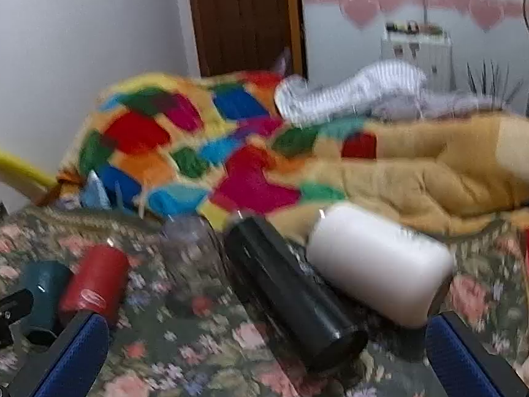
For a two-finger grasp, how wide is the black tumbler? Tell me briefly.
58 mm

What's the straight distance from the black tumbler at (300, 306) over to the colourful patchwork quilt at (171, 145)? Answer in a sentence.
I'd say 672 mm.

